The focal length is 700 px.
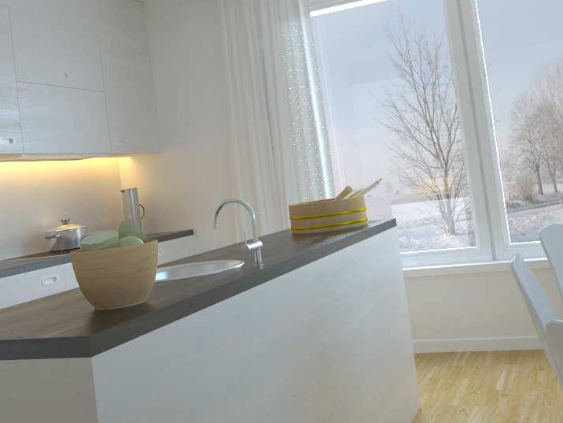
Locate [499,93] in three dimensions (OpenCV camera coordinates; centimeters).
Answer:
(139, -75, 435)

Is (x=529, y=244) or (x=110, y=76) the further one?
(x=110, y=76)

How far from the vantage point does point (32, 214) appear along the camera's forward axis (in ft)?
14.9

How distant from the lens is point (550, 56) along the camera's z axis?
13.8 ft

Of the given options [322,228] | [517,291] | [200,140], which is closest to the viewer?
[322,228]

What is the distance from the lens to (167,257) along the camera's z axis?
4.87 metres

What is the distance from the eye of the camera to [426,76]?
4.52m

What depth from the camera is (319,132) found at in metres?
4.69

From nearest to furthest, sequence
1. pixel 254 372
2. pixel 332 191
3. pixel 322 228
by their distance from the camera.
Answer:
pixel 254 372 → pixel 322 228 → pixel 332 191

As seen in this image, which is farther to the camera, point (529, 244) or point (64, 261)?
point (529, 244)

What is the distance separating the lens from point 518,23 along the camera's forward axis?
427 cm

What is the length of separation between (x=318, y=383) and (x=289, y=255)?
16.9 inches

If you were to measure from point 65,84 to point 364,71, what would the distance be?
6.42 ft

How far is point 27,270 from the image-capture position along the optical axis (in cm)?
368

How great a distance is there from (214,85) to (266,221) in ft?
3.53

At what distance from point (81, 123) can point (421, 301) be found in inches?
97.3

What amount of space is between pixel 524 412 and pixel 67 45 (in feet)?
11.0

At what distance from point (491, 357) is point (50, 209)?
298cm

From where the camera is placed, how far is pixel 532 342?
432 centimetres

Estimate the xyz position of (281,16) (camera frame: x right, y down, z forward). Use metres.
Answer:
(0.00, -1.34, 4.71)

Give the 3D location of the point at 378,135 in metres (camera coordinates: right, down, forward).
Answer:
(0.66, -0.52, 4.69)

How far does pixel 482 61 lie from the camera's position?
436cm

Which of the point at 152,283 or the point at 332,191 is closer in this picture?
the point at 152,283
